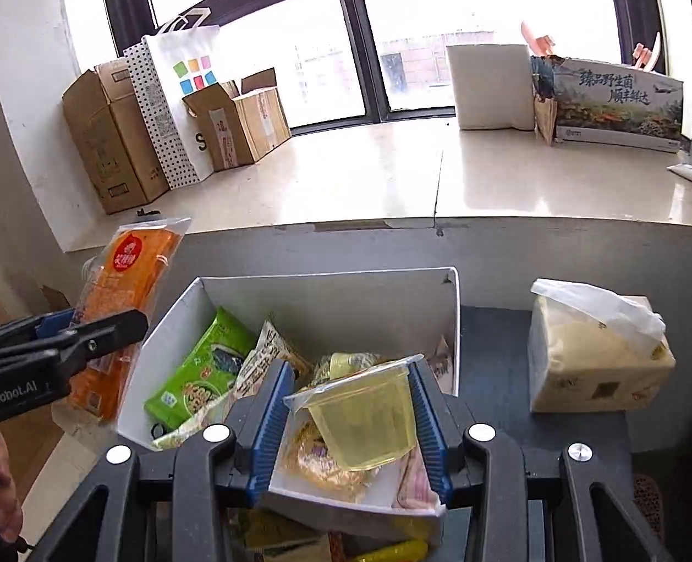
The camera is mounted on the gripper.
Between point (138, 202) and point (383, 223), the one closer to the camera is point (383, 223).
The distance between the lens and point (473, 97) is 55 cm.
The estimated depth of point (490, 84) from the camera is 52 cm.
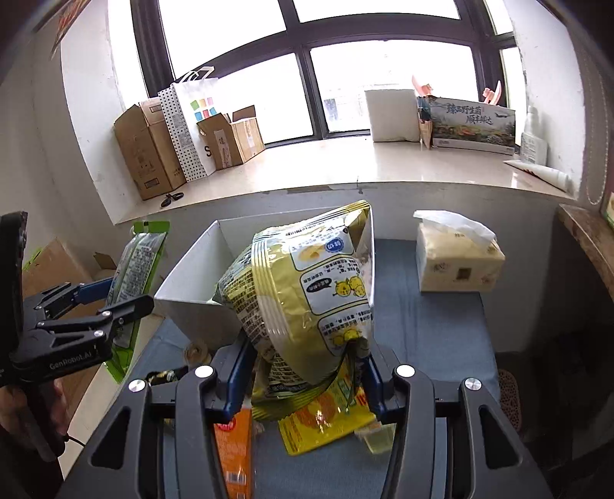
Between point (120, 256) and point (312, 206), the one closer to the camera is point (312, 206).
The distance between the lens and point (149, 243) is 18 cm.
The estimated depth of point (463, 251) from the camera is 28 cm.
